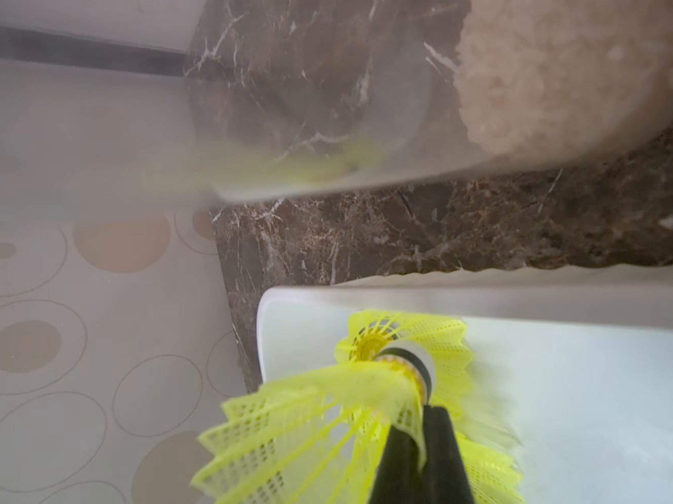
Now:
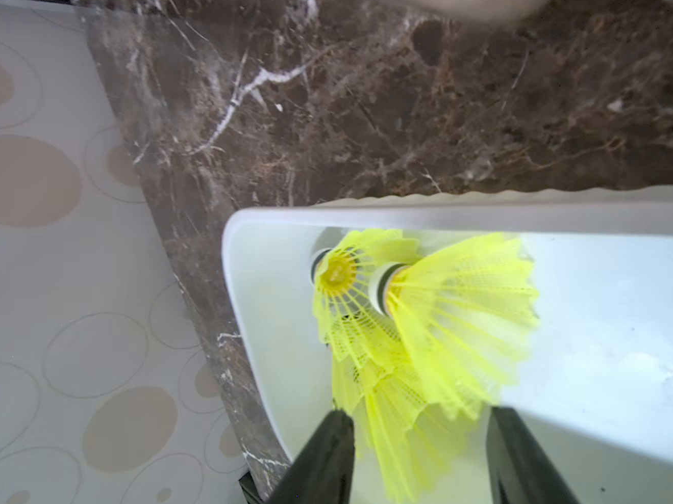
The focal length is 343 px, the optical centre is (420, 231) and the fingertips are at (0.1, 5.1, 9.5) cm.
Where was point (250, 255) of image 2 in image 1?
[284, 328]
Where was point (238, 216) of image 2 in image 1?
[270, 294]
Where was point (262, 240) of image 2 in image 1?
[296, 316]
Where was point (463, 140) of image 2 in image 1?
[498, 238]
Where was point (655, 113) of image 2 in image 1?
out of view
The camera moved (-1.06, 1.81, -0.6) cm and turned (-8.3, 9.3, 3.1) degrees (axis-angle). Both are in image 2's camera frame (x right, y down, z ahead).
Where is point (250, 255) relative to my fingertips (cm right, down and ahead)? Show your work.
Match in image 1: (284, 328)
Lens distortion: small, but non-square pixels can throw off triangulation
Estimated depth: about 18.8 cm
Right of the camera = (x - centre x) * depth / focal length = (250 - 420) * 18.8 / 343 = -9.3 cm
Down from the camera = (y - centre y) * depth / focal length = (255 - 231) * 18.8 / 343 = 1.3 cm
Offset = (right, down, depth) - fingertips = (-9.3, 1.3, 18.8) - (0.1, 5.1, 9.5) = (-9.4, -3.8, 9.3) cm
Between the fingers? no
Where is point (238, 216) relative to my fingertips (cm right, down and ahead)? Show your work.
Match in image 1: (270, 294)
Lens distortion: small, but non-square pixels can throw off triangulation
Estimated depth: about 15.8 cm
Right of the camera = (x - centre x) * depth / focal length = (238 - 420) * 15.8 / 343 = -8.4 cm
Down from the camera = (y - centre y) * depth / focal length = (216 - 231) * 15.8 / 343 = -0.7 cm
Offset = (right, down, depth) - fingertips = (-8.4, -0.7, 15.8) - (0.1, 5.1, 9.5) = (-8.5, -5.8, 6.3) cm
Between the fingers? no
